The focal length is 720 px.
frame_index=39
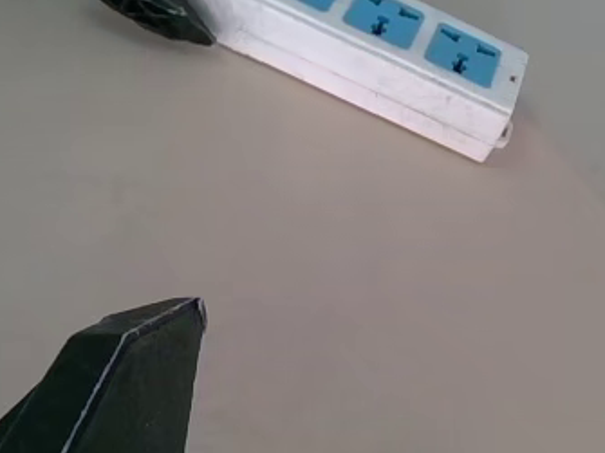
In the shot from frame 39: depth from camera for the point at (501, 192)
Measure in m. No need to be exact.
Around 0.36 metres.

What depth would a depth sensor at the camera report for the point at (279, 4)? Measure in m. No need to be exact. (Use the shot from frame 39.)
Around 0.33 metres.

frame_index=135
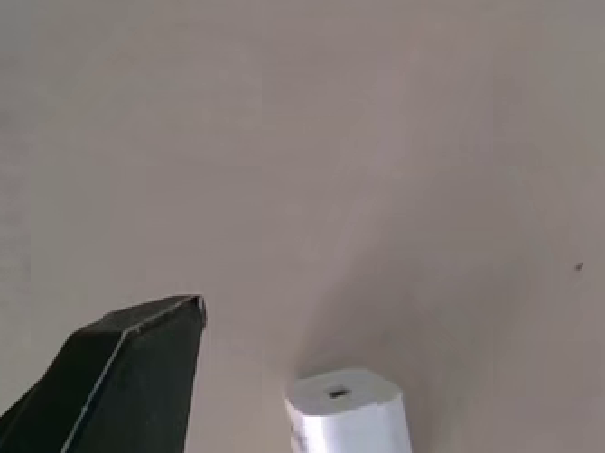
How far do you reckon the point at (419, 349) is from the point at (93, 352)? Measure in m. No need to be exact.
Around 0.14 metres.

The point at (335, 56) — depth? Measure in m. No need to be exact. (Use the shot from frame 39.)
Around 0.34 metres.

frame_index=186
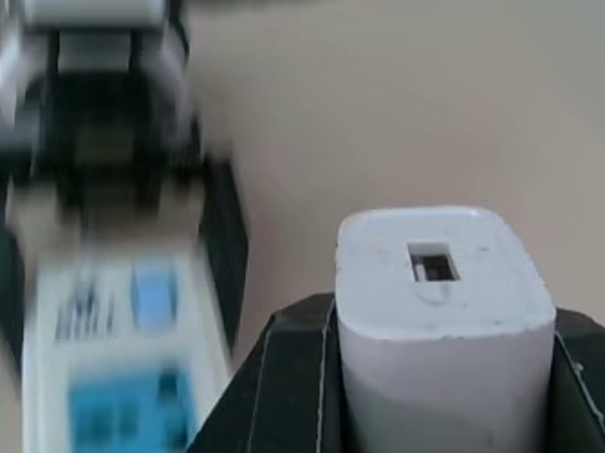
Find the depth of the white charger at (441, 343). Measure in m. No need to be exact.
Around 0.07 metres.

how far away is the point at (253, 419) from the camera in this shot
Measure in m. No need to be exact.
Around 0.07 metres.

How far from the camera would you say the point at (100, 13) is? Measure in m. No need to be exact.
Around 0.22 metres.

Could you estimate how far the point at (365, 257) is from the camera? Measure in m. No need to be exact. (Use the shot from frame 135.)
Around 0.20 metres.

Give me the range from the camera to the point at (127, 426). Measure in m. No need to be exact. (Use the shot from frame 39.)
Around 0.07 metres.

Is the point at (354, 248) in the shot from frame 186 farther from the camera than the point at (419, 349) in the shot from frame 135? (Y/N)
N.

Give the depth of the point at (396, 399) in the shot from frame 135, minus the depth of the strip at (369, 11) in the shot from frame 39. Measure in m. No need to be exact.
-0.18 metres.

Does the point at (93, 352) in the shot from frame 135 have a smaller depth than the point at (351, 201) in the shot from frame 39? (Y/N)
Y.

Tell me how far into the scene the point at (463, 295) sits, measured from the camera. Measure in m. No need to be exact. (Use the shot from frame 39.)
Around 0.31 metres.

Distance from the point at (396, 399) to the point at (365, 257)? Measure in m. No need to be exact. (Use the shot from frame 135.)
Around 0.05 metres.

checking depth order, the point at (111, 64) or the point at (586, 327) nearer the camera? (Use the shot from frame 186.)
The point at (586, 327).

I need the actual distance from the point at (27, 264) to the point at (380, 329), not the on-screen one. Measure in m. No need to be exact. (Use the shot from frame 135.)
Around 0.09 metres.

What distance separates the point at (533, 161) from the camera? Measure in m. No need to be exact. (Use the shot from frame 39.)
Around 0.38 metres.

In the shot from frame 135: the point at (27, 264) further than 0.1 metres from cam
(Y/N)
Y.

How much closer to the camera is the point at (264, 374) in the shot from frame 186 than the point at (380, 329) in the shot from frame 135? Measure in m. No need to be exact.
0.12 metres.

